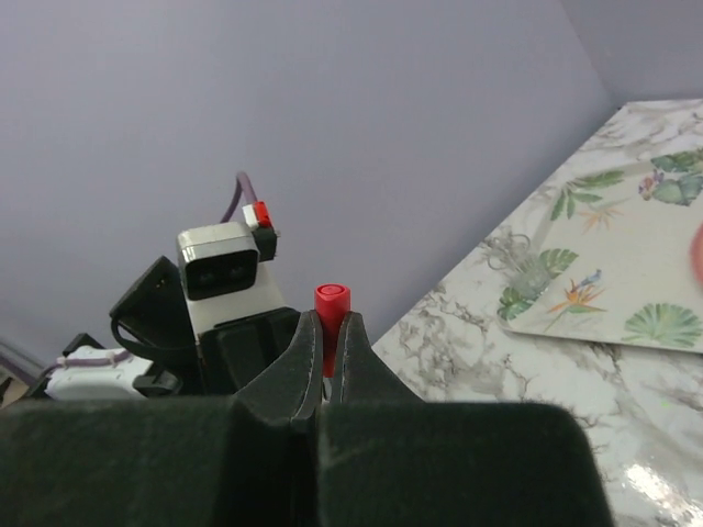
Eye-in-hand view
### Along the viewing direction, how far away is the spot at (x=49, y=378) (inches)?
18.7

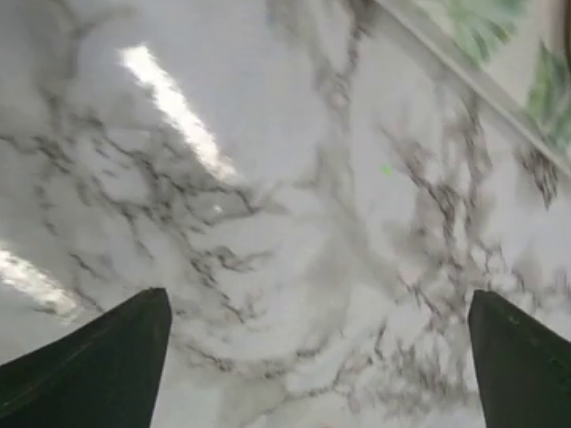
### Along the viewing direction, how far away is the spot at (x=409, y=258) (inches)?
12.5

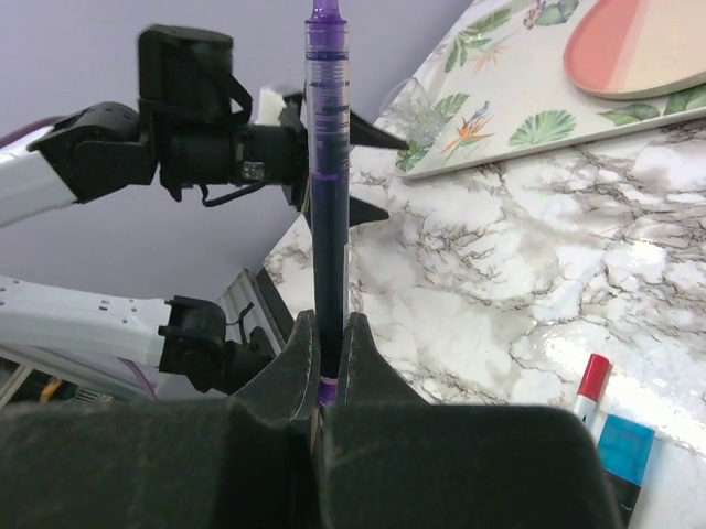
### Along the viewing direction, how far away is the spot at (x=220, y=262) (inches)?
31.0

